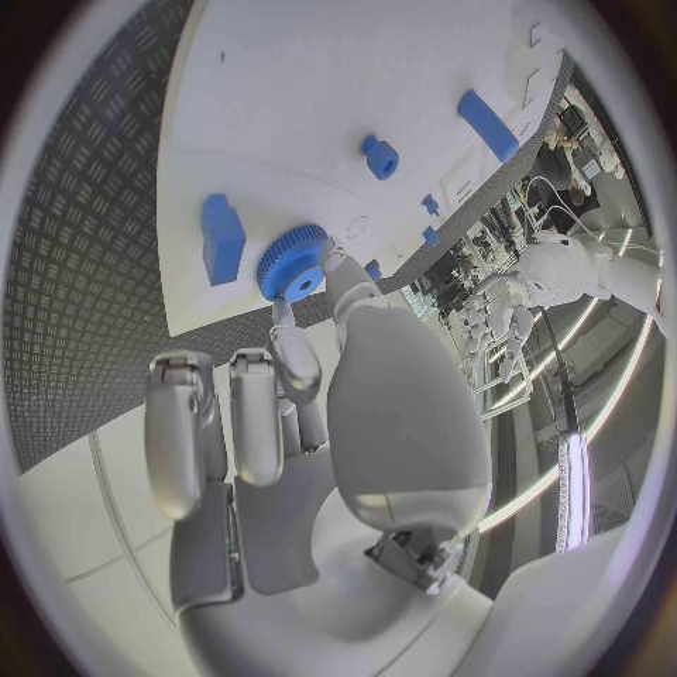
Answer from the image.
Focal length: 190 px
1. Estimate the camera's range to the blue block at (222, 237). No need to be exact.
roughly 2 inches
2. What's the depth to the surface at (244, 272)? No need to be exact.
roughly 5 inches
3. Please tell me the depth of the surface at (200, 339) as seen from the camera. No need to be exact.
roughly 6 inches
4. Say the depth of the gear at (292, 263). No need to be exact.
roughly 5 inches
